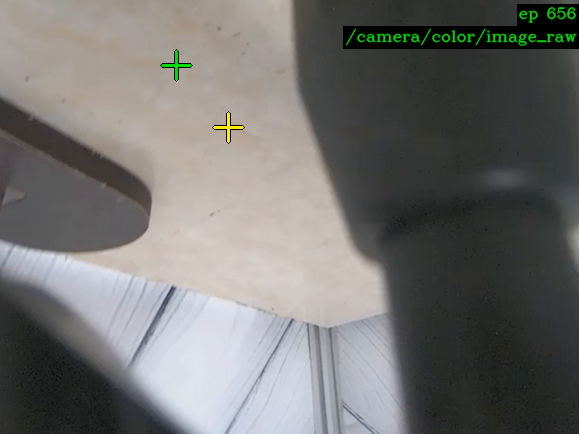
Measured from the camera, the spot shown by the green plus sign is 10.0 inches away.
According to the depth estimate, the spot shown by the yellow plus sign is 12.0 inches from the camera.
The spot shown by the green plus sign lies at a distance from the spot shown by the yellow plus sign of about 2.4 inches.
